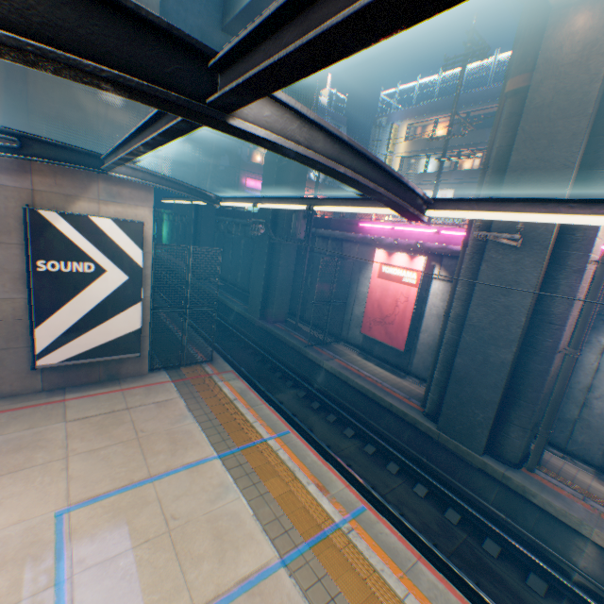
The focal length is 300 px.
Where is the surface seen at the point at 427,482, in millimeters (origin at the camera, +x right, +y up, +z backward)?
(3950, -5666, -9469)

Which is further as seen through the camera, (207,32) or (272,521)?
(207,32)

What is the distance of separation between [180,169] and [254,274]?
27191 millimetres

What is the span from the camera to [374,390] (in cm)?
1270

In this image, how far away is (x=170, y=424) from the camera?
8.78m

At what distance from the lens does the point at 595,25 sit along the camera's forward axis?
7.19 m

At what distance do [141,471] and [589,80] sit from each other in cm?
1418

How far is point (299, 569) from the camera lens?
18.1 ft

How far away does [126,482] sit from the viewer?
672cm

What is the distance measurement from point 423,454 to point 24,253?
1390 centimetres

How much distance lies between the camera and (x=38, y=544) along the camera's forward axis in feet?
17.4

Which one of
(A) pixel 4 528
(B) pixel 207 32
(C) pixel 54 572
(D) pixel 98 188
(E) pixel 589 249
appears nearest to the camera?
(C) pixel 54 572

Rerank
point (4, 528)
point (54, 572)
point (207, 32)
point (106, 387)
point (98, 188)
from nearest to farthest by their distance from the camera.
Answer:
point (54, 572), point (4, 528), point (98, 188), point (106, 387), point (207, 32)

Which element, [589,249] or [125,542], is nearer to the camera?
[125,542]

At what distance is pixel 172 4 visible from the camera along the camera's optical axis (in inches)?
463

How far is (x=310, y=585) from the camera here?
5.30 metres

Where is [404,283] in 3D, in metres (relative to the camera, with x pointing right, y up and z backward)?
(4.64, 0.83, -13.68)

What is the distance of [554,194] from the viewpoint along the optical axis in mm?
7863

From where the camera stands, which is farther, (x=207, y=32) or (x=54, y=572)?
(x=207, y=32)

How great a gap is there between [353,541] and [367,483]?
123 inches

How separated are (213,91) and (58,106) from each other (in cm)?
892

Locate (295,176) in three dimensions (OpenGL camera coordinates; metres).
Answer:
(-0.36, 7.39, -17.86)

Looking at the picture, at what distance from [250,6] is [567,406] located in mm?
18055
